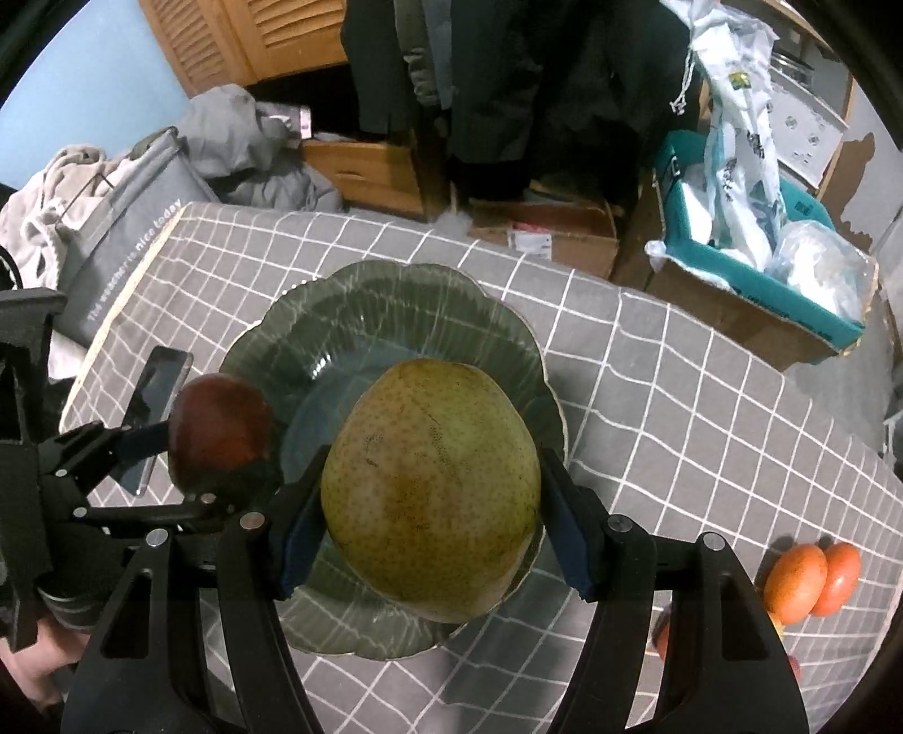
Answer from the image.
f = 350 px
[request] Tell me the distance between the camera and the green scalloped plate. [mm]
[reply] 251
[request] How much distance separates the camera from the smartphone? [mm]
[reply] 282
